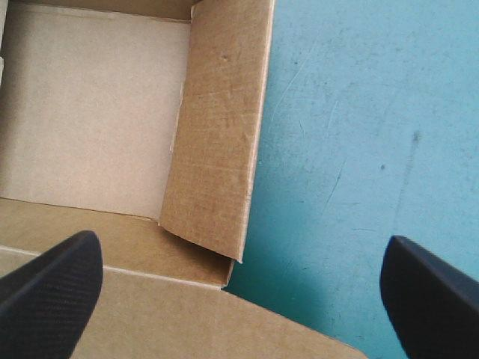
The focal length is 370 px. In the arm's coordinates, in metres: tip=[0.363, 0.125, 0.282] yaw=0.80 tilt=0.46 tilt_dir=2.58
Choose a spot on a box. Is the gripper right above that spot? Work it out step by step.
Box: pixel (132, 100)
Where the gripper would land: (262, 220)
Offset right in the image ≈ -0.118 m
Offset up in the image ≈ 0.103 m
Image right, in the arm's axes = (cos(yaw), sin(yaw)) = (cos(0.80), sin(0.80)) = (0.697, 0.717)
Image up, in the arm's axes = (-sin(yaw), cos(yaw)) = (-0.717, 0.697)
Move = offset right · image right + offset up · image up = -0.118 · (0.697, 0.717) + 0.103 · (-0.717, 0.697) = (-0.156, -0.013) m
New position = tip + move = (0.363, 0.125) + (-0.156, -0.013) = (0.207, 0.112) m
Distance to move = √((-0.156)² + (-0.013)²) = 0.157 m
Lined up (within 0.02 m)? 0.157 ≥ 0.02, so no
